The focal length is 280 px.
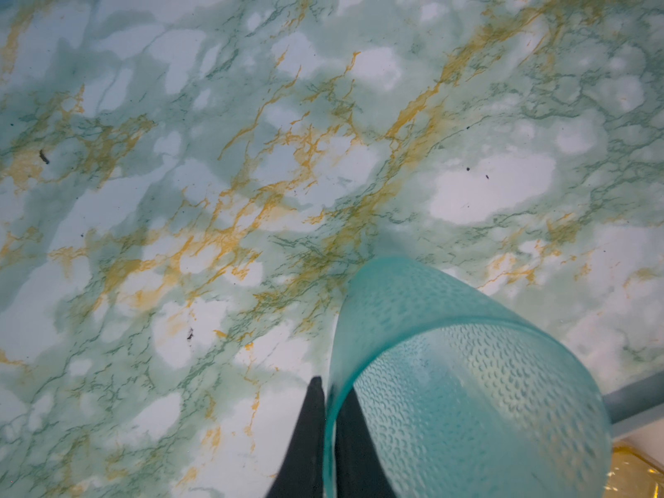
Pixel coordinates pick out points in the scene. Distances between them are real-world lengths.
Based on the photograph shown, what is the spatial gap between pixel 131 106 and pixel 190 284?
12.3 centimetres

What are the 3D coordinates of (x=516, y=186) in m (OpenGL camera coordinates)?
(0.123, 0.039, -0.186)

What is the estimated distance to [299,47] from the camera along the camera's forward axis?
0.591 ft

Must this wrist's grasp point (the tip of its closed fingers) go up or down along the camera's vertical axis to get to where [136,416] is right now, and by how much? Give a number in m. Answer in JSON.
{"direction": "down", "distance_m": 0.068}

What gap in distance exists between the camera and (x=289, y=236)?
19.3 centimetres

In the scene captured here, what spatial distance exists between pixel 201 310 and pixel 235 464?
0.354ft

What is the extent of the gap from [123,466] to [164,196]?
0.19m

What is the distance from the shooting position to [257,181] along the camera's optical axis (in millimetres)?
190

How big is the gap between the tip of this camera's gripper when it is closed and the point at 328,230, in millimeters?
111

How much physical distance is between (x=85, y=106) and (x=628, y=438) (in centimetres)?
42.7

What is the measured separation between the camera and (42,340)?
20.5cm

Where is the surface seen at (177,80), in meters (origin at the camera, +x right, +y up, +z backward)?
(-0.106, 0.109, -0.184)

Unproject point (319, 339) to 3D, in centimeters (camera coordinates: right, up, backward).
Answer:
(-0.8, -5.8, -20.0)

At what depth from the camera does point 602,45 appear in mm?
175

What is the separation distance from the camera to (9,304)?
0.20 m

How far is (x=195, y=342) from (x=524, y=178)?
9.83 inches

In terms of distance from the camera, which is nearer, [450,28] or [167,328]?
[450,28]

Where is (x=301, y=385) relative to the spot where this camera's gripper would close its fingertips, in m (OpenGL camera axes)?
(-0.019, -0.045, -0.106)

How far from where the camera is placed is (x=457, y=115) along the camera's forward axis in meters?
0.18

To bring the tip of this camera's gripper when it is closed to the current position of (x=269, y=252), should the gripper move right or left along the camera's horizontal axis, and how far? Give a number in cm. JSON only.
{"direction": "left", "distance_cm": 4.2}

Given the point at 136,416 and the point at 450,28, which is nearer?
the point at 450,28

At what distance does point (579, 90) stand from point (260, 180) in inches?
8.57

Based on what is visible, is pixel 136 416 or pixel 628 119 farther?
pixel 136 416

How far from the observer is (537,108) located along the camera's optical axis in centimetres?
18.0

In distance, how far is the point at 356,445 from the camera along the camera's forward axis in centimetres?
6.8
